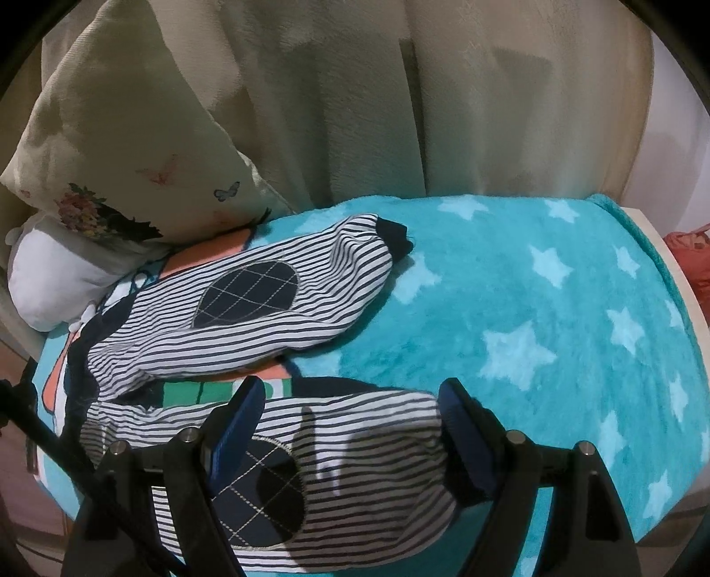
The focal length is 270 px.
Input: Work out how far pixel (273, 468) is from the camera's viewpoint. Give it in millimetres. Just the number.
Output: 142
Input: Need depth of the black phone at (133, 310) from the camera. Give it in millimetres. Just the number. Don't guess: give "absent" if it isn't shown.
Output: absent
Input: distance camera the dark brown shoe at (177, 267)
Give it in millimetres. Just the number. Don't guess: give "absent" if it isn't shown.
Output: absent
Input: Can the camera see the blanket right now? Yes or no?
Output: Yes.
